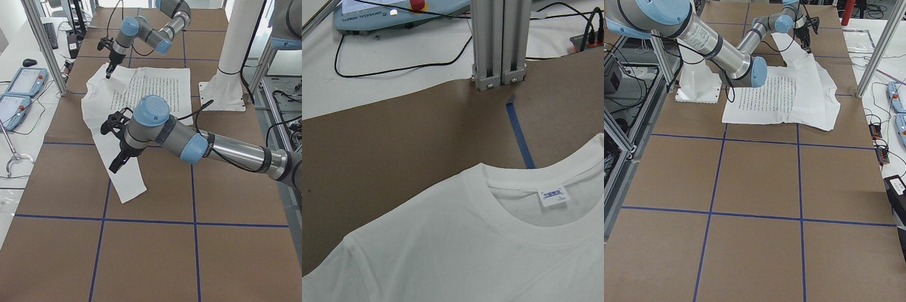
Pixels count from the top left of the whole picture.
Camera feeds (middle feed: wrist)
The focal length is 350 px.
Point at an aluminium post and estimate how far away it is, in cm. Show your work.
Pixel: (500, 43)
Edge pixels: (473, 45), (527, 45)
Apparent span = 527 - 473 = 54 px
Physical span: about 6.6 cm
Depth = focal length * physical span / apparent span = 350 * 6.6 / 54 = 42.8 cm
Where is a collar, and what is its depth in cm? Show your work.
Pixel: (551, 199)
Edge pixels: (546, 167), (565, 244)
Apparent span = sqrt((565 - 546)^2 + (244 - 167)^2) = 79 px
Physical span: about 9.4 cm
Depth = focal length * physical span / apparent span = 350 * 9.4 / 79 = 41.6 cm
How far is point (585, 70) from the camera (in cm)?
47.4
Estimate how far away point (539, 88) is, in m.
0.47
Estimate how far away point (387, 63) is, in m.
0.67
